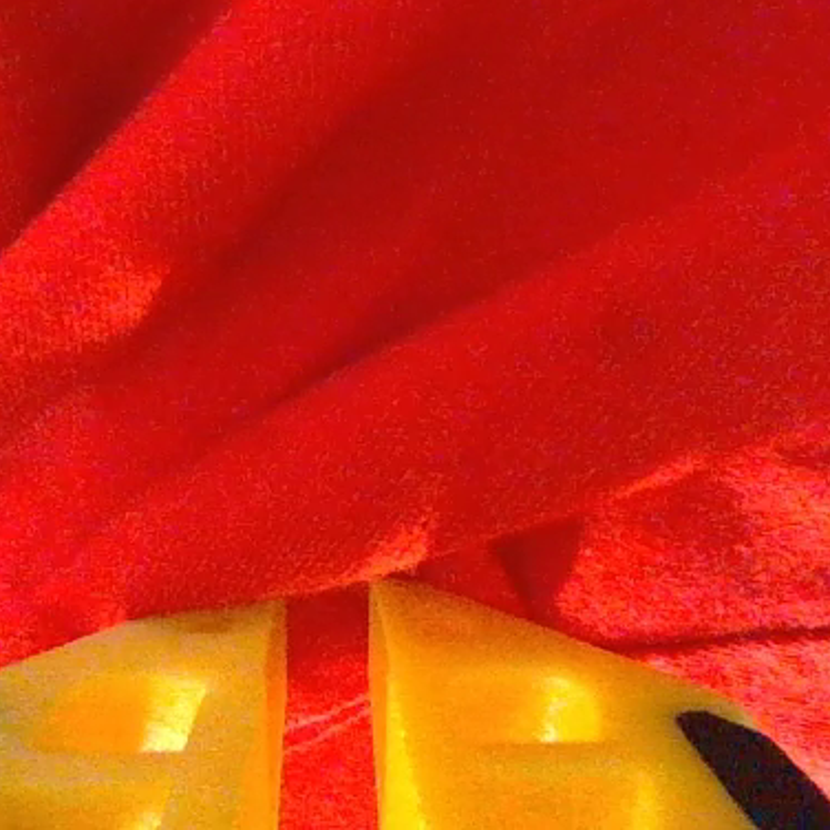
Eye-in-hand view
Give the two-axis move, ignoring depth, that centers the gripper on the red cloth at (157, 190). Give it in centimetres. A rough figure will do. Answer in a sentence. In the plane normal to the approach direction, the tool must move to align with the red cloth at (157, 190) by 2 centimeters left and 5 centimeters up.
